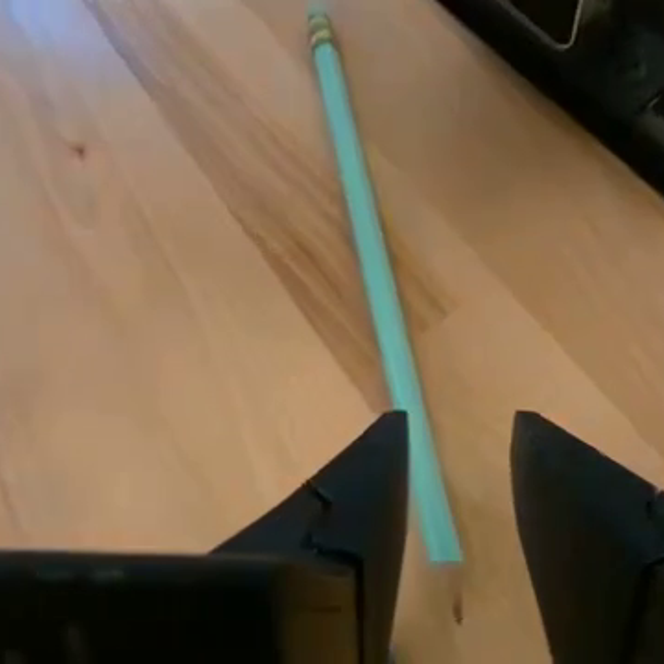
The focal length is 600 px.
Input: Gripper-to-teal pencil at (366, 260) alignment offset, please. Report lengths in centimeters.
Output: left by 1.9 centimetres / up by 1.8 centimetres
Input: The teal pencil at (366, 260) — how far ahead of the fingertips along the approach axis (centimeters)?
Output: 6.7 centimetres
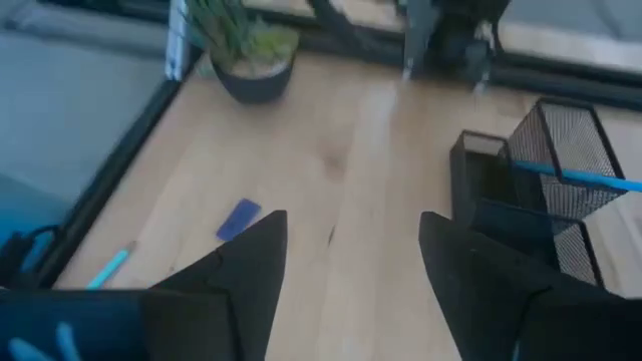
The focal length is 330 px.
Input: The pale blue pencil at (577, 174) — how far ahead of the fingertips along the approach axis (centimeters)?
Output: 17.2 centimetres
